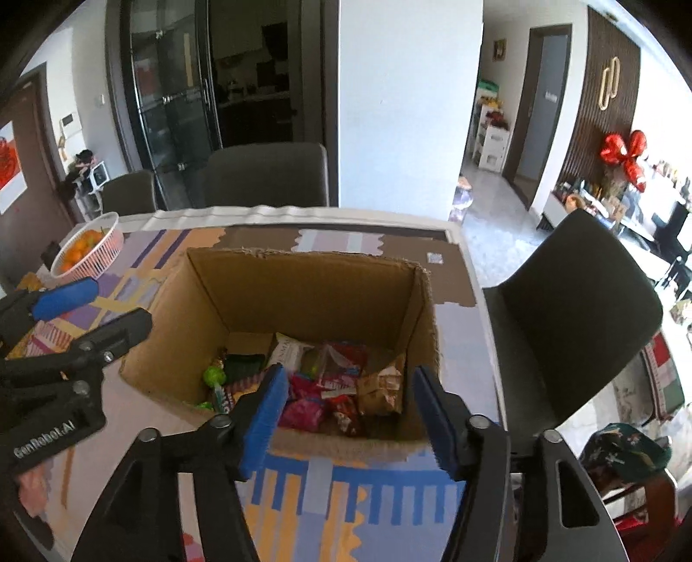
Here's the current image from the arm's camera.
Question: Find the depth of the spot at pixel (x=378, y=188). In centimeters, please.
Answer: The spot at pixel (x=378, y=188) sits about 126.6 centimeters away.

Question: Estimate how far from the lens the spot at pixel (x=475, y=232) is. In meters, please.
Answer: I'd say 1.810 meters.

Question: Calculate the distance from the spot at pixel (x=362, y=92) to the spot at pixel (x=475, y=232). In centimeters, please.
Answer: Around 133.5 centimeters.

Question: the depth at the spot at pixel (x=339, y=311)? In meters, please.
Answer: I'd estimate 0.273 meters.

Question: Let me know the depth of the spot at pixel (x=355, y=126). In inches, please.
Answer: Maybe 40.7 inches.

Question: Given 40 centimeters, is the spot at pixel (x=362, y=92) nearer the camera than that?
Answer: No.

